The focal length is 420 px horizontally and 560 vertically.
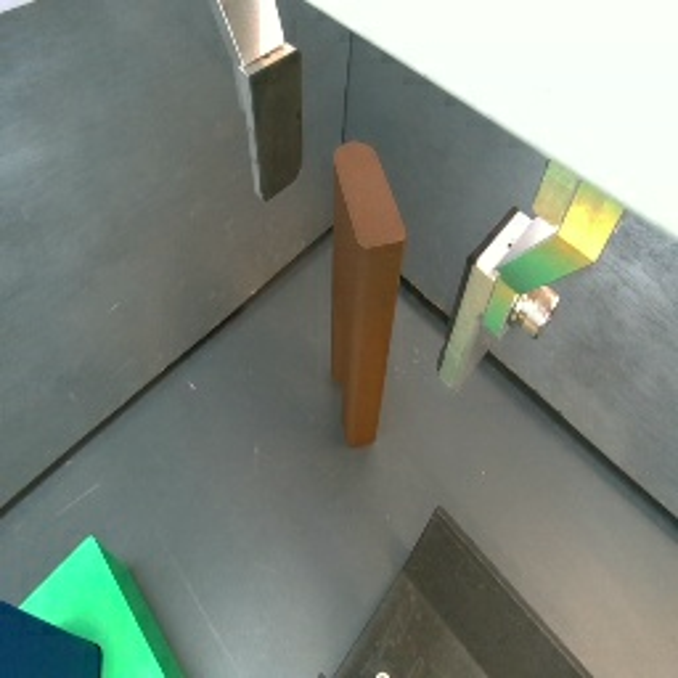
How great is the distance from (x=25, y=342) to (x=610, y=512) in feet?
1.36

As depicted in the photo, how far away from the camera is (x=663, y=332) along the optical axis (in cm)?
27.8

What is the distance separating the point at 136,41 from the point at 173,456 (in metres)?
0.24

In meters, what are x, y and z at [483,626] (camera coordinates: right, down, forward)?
(0.087, 0.122, 0.235)

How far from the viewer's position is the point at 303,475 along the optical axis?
0.30 meters

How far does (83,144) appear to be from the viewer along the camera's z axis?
11.63 inches

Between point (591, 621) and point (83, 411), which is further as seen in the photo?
point (83, 411)

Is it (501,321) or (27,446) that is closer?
(501,321)

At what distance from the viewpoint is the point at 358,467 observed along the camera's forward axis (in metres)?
0.30

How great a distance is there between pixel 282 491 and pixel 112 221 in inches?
7.69

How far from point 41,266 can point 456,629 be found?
12.79 inches

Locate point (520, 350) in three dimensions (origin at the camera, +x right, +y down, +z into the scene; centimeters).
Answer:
(14.8, 0.5, 32.4)

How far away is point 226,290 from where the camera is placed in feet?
1.16

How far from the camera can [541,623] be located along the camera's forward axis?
22.0 cm

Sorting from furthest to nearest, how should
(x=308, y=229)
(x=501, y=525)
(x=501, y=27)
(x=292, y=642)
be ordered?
1. (x=308, y=229)
2. (x=501, y=525)
3. (x=292, y=642)
4. (x=501, y=27)

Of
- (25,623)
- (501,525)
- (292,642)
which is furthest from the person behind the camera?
(501,525)

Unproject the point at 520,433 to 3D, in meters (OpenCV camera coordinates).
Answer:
(0.144, 0.052, 0.314)

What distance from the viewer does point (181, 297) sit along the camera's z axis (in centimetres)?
33.5

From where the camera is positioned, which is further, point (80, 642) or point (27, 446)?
point (27, 446)

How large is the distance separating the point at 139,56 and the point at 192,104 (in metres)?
0.04

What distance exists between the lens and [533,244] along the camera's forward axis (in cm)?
9.4

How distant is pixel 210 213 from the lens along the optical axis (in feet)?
1.13

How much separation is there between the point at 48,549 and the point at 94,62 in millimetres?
257
